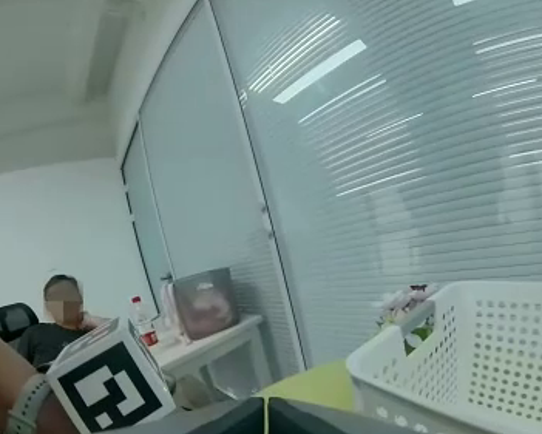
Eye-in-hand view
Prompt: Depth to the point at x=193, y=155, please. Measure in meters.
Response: Roughly 1.151 m from the viewpoint.

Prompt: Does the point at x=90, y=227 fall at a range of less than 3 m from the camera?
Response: yes

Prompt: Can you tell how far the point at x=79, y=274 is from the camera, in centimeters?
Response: Looks like 185.2 cm.

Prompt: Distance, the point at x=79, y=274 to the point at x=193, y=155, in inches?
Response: 72.2 in

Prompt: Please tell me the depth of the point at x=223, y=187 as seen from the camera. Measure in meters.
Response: The camera is 1.007 m from the point at x=223, y=187.

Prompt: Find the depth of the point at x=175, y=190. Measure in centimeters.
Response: It's about 135.6 cm away.

